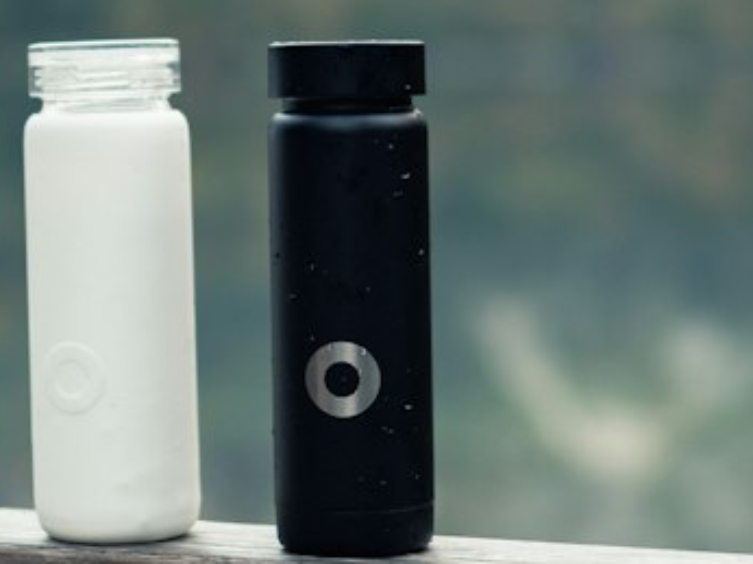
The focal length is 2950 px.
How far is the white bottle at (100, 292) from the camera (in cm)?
175.5
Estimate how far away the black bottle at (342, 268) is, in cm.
170.9
